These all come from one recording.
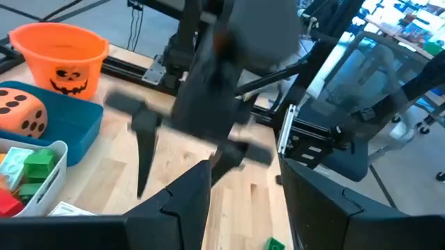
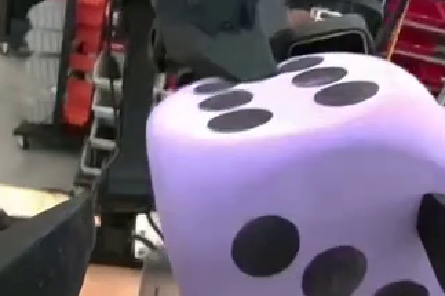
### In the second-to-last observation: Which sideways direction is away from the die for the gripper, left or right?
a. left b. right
b.

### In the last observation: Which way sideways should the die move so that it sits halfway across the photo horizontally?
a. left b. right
a.

